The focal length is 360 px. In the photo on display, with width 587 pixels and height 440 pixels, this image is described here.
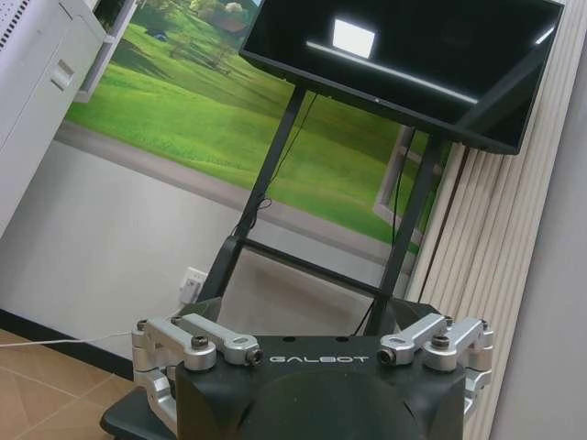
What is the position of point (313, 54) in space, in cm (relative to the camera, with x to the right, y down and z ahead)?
(7.8, -55.9, 118.7)

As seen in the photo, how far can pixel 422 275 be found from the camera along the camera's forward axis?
1225mm

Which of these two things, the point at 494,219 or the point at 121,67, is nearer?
the point at 494,219

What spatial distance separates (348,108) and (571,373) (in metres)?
1.115

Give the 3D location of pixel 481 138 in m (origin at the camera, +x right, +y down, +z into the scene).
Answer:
(0.616, -0.272, 1.152)

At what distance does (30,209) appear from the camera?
4.332 ft

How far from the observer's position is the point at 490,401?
3.780 ft

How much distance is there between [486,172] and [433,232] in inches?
11.52

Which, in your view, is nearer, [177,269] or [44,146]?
[44,146]

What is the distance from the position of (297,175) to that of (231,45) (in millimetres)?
601

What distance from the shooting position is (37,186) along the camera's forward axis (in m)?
1.332

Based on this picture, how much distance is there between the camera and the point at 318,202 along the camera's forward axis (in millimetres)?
1373

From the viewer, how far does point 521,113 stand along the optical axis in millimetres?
1169

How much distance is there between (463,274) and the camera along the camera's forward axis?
3.984ft

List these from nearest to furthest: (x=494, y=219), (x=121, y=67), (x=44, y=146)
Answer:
(x=44, y=146), (x=494, y=219), (x=121, y=67)

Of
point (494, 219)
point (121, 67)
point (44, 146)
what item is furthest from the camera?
point (121, 67)

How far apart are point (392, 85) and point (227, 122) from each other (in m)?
0.623

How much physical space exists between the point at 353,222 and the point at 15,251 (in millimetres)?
1247

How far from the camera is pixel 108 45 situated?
142.1cm

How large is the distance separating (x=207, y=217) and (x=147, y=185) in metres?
0.260

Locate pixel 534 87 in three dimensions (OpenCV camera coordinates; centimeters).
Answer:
(80.8, -45.0, 118.0)

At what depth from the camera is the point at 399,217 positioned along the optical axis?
1376 millimetres
